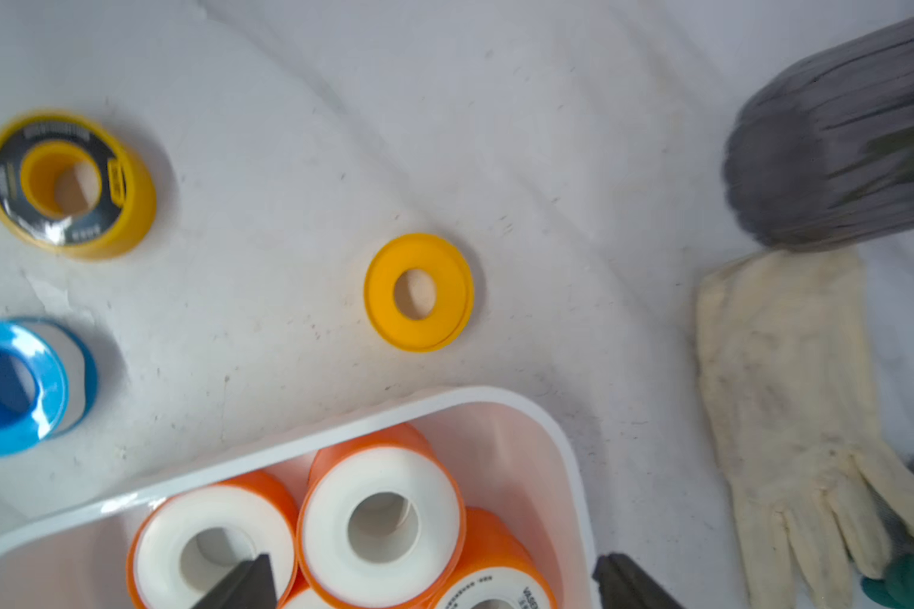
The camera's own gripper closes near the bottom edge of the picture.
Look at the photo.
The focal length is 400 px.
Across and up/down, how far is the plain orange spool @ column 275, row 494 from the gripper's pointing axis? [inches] You'd move 3.0 inches left and 2.3 inches down.
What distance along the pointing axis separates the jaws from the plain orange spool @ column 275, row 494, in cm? Something like 8.4 centimetres.
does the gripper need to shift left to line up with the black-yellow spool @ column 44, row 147 yes
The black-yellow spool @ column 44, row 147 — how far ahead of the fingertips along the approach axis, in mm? 121 millimetres or so.
